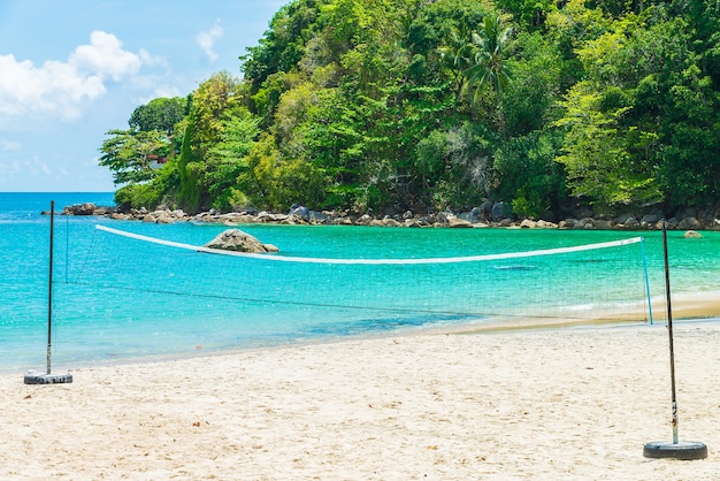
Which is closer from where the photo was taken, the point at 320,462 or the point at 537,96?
the point at 320,462

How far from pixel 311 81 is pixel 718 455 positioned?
72326 millimetres

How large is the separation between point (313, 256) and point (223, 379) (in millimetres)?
25838

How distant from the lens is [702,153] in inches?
1902

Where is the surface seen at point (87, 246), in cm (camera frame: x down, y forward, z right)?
(36, 4959, -1546)

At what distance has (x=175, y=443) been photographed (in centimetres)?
788

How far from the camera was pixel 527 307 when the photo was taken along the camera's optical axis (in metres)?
20.4

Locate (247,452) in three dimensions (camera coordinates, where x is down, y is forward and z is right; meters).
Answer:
(1.84, 7.57, -0.97)

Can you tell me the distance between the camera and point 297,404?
9578 millimetres

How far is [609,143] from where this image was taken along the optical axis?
51344 mm

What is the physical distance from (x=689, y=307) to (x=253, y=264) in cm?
1925

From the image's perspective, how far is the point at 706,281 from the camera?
80.5 ft

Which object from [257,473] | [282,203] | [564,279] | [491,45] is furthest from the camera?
[282,203]

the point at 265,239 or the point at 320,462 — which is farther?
the point at 265,239

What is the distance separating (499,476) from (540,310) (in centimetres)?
1362

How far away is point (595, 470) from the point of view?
6766 millimetres

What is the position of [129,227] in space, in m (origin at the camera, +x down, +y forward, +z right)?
(-1.03, 67.69, -17.89)

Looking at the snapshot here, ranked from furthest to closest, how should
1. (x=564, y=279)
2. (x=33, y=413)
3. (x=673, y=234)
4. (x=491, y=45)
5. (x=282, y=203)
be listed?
(x=282, y=203) > (x=491, y=45) > (x=673, y=234) > (x=564, y=279) > (x=33, y=413)

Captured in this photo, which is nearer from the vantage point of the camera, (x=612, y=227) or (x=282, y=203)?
(x=612, y=227)

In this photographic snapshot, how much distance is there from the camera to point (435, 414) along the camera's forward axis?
29.3 feet

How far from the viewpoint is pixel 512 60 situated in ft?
194

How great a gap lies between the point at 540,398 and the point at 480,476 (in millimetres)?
3140

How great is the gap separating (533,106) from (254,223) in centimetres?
2255
